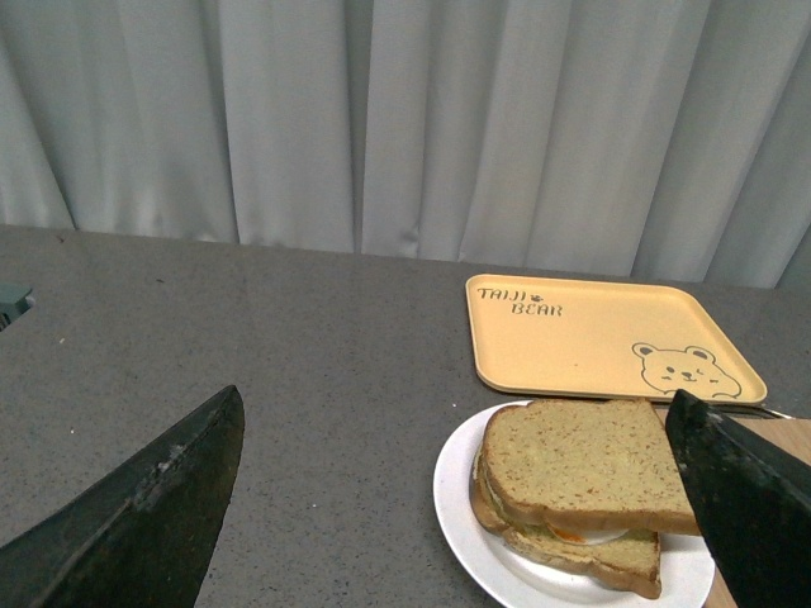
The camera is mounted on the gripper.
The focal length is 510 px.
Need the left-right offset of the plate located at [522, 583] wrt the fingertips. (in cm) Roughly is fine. right: 7
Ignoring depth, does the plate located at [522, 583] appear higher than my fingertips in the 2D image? no
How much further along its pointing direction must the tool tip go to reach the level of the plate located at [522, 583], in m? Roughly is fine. 0.12
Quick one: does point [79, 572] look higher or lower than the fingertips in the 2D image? lower
